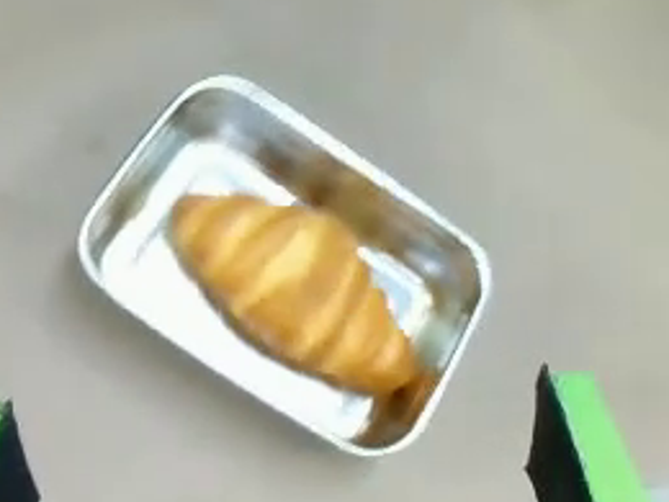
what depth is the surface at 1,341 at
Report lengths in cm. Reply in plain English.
44.1 cm or so.
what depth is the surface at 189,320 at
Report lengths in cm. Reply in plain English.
46.9 cm or so.
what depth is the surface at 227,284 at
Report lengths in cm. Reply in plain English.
45.4 cm or so.
